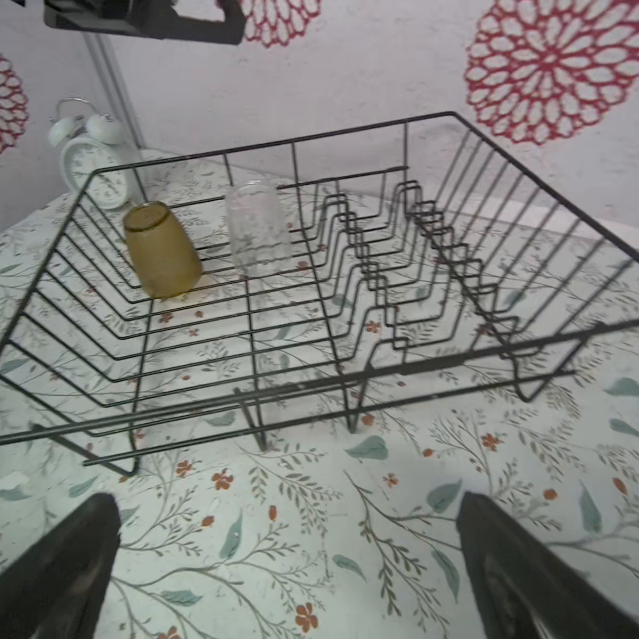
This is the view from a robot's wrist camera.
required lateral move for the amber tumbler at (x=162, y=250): left
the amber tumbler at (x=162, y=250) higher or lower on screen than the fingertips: higher
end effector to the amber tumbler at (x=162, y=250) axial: 11.8in
